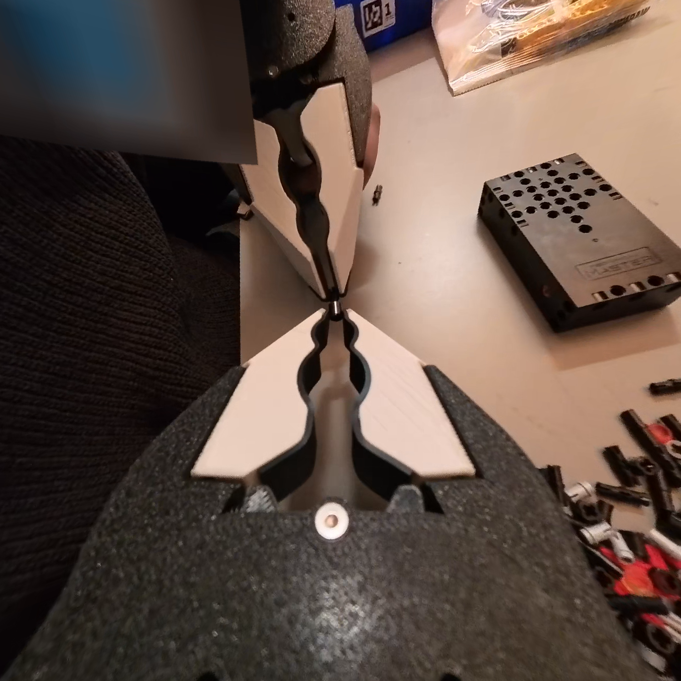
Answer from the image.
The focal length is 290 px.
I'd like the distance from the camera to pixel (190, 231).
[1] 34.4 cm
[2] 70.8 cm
1
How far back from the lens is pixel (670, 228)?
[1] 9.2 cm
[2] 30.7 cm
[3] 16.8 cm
3
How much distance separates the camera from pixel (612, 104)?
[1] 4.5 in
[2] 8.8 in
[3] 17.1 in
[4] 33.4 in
2
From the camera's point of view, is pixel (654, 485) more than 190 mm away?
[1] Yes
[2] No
2
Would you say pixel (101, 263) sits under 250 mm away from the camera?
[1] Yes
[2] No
1
